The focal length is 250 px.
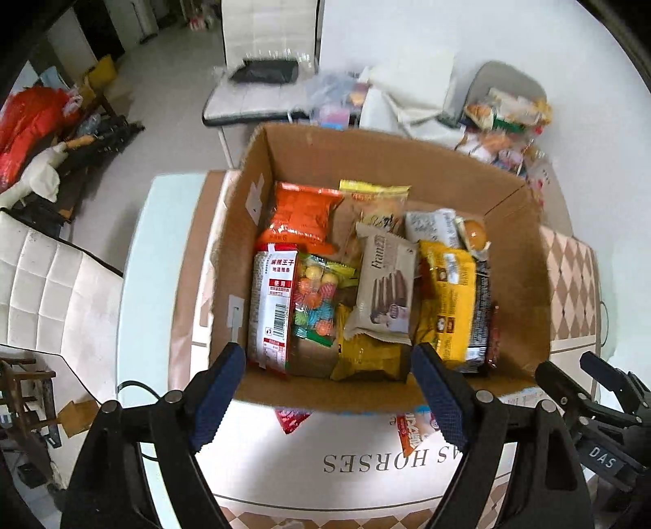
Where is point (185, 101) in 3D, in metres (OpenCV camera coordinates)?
(-0.974, -1.202, 1.190)

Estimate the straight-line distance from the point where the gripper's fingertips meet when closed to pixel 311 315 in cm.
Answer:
11.8

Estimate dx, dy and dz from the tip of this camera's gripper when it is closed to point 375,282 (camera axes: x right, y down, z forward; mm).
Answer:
(46, -30, 101)

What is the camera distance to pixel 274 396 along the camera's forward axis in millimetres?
172

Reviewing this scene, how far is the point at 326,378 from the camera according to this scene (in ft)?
0.836

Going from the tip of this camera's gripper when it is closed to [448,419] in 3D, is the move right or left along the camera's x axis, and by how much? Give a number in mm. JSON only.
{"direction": "right", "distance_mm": 43}

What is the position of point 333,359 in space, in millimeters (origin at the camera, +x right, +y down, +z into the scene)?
(6, 91, 264)

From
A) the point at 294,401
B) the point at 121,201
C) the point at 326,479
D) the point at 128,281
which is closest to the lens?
the point at 294,401

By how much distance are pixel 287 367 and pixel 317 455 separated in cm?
12.8

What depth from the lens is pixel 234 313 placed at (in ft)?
0.707

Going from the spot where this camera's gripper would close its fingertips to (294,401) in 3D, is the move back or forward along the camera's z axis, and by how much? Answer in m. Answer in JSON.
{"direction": "forward", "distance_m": 0.036}

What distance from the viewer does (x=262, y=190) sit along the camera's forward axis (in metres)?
0.258

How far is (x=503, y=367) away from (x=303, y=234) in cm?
29.5

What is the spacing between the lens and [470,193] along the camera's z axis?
0.899 ft

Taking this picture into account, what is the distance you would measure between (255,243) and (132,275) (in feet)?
0.653

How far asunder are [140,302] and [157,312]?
0.033 metres

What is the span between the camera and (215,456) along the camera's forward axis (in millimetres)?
230

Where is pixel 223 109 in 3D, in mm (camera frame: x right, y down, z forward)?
(-366, -591, 681)

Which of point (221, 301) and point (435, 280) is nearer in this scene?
point (221, 301)

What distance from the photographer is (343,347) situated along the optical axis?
0.246m

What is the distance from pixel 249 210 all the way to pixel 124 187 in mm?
1428

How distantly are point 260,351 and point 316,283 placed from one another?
91 mm

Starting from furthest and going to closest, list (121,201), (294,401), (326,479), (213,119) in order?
(121,201) → (213,119) → (326,479) → (294,401)

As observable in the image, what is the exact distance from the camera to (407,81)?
0.612 meters

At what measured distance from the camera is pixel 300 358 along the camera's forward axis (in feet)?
0.857

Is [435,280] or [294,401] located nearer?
[294,401]
